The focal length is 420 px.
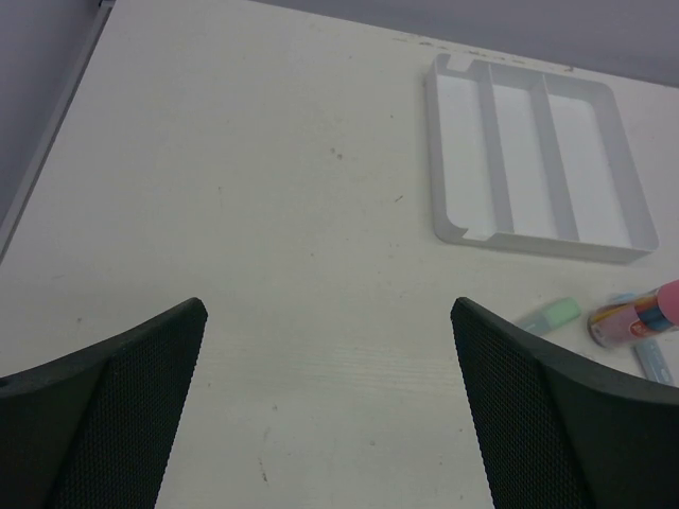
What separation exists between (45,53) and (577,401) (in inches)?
24.26

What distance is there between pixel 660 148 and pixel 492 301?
1.273 ft

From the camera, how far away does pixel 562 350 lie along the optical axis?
0.310 feet

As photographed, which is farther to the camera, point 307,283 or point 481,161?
point 481,161

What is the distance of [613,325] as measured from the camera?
419mm

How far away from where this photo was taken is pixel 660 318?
1.237 feet

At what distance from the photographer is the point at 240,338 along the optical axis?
38.2 centimetres

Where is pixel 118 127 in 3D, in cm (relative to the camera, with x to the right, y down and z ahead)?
(-25.0, -14.3, 44.9)

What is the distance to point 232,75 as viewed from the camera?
1.656ft

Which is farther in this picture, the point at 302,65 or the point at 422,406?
the point at 302,65

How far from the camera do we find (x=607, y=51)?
25.07 inches

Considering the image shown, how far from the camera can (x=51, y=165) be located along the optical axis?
41.9cm

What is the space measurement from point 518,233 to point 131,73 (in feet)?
1.573

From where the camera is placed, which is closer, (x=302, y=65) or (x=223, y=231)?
(x=223, y=231)

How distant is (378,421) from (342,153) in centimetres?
29.5

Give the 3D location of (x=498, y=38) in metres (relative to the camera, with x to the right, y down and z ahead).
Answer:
(0.232, -0.335, 0.625)

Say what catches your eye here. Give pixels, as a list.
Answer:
- clear three-compartment tray (536, 159)

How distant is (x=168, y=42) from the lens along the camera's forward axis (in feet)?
1.670
